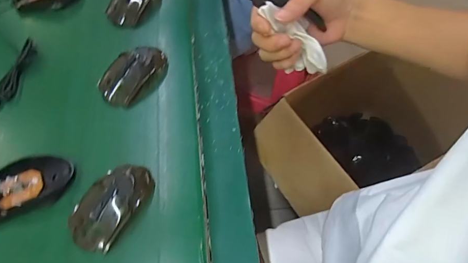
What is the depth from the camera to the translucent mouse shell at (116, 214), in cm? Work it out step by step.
Edge pixels: (143, 166), (77, 246)
Real size across the line of sight ≈ 11.6 cm
Apparent size = √((143 - 77)² + (246 - 166)²) = 104 px
Focal length ≈ 310 px
Depth = focal length × real size / apparent size = 310 × 11.6 / 104 = 34.6 cm
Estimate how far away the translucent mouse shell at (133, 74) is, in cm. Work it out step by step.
Edge pixels: (106, 102), (159, 49)
Real size across the line of sight ≈ 10.7 cm
Apparent size = √((159 - 106)² + (102 - 49)²) = 75 px
Depth = focal length × real size / apparent size = 310 × 10.7 / 75 = 44.2 cm
